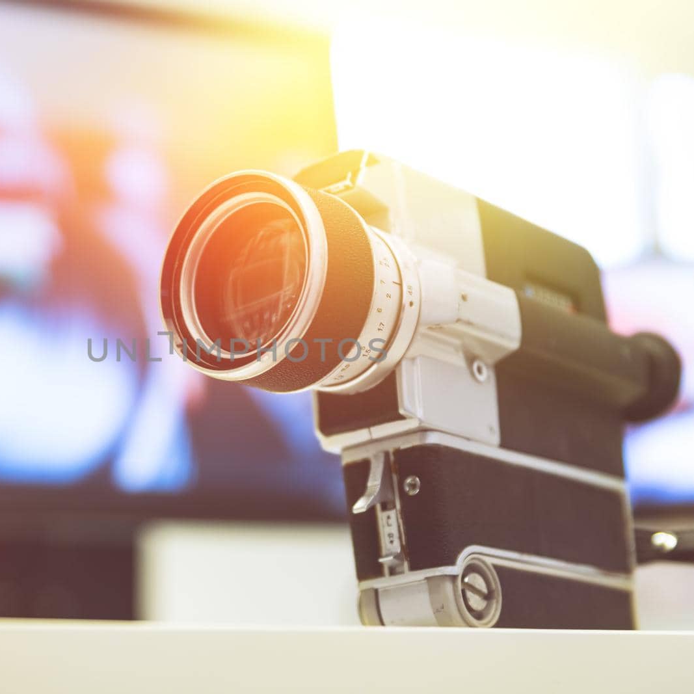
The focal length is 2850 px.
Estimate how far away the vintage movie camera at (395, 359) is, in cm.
81.6
